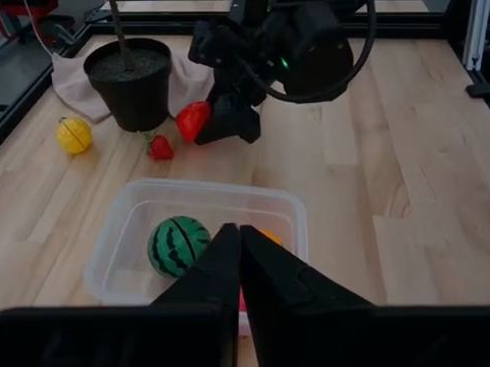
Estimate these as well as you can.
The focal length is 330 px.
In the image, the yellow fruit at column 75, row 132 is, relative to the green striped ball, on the left.
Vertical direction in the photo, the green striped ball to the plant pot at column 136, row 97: up.
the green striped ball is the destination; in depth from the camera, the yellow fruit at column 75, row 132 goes closer
